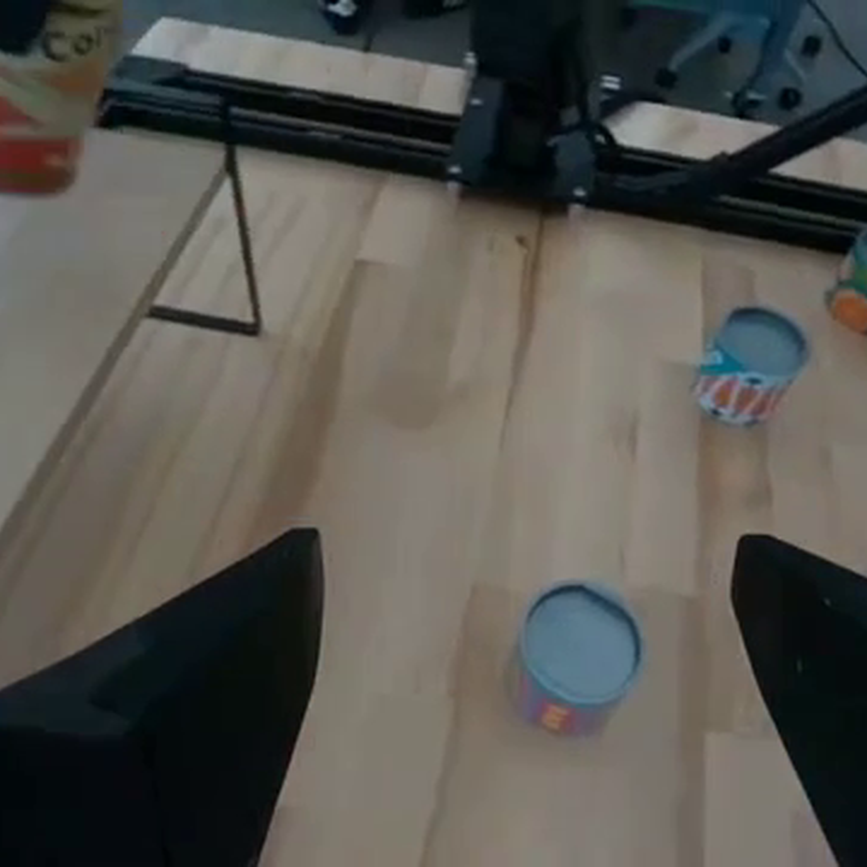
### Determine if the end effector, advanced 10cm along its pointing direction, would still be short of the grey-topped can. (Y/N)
Y

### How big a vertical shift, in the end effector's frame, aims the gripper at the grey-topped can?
down 18.2cm

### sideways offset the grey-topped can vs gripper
right 4.2cm

